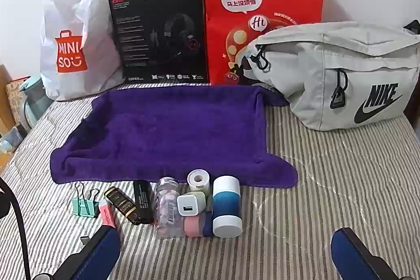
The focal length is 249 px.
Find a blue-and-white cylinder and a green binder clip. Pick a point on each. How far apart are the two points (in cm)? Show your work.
Blue-and-white cylinder: at (226, 205), depth ~ 30.0 cm
Green binder clip: at (84, 206), depth ~ 32.8 cm
Offset in the image plane ~ 21.7 cm
Depth offset = 32.8 - 30.0 = 2.8 cm
Total distance = sqrt(offset in the image plane**2 + depth offset**2) = sqrt(21.7**2 + 2.8**2) = 21.9 cm
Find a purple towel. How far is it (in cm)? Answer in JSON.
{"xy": [172, 132], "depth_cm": 43.3}
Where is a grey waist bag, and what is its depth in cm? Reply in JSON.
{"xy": [337, 71], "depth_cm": 34.9}
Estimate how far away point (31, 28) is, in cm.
52.6
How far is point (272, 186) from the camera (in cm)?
34.8
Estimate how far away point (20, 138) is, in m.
0.70
